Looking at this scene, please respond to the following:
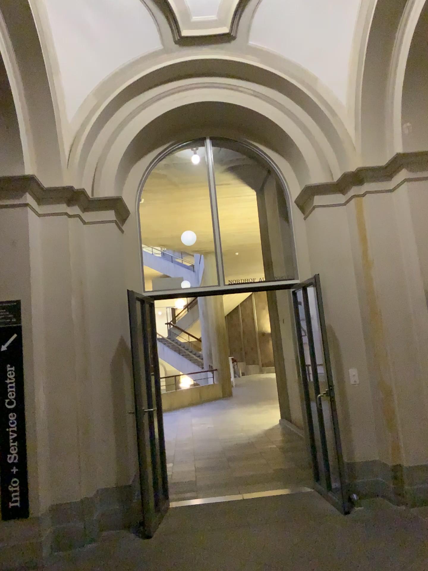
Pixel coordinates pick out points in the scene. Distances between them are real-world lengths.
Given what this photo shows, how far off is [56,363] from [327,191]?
311 cm

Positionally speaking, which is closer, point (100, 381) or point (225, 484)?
point (100, 381)

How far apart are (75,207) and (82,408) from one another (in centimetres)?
188

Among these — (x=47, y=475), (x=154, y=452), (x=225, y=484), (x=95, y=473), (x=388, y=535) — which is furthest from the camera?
(x=225, y=484)

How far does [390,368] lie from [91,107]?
376 centimetres

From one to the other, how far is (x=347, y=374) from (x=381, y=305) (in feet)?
2.54

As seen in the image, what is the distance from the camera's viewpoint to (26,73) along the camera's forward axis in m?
4.00

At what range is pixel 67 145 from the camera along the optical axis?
4535 millimetres

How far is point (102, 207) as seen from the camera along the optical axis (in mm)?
4812

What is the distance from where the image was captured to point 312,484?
4773 mm

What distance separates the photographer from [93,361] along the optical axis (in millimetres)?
4430

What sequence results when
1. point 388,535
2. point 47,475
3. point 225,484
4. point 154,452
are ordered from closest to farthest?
point 388,535
point 47,475
point 154,452
point 225,484

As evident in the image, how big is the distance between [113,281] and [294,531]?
111 inches

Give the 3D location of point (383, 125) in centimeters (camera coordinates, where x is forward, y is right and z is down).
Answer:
(440, 158, -143)

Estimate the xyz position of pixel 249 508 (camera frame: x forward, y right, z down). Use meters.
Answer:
(4.33, 0.33, 2.09)

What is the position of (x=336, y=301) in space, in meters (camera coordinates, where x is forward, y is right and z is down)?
(4.84, 1.26, 0.22)

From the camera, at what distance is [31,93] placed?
4.11m

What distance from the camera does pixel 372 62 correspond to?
439cm

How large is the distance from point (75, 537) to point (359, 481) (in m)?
2.57

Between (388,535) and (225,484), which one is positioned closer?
(388,535)

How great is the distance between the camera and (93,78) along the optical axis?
4.53 meters

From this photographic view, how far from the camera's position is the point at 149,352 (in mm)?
4734

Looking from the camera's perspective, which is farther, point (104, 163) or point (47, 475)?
point (104, 163)
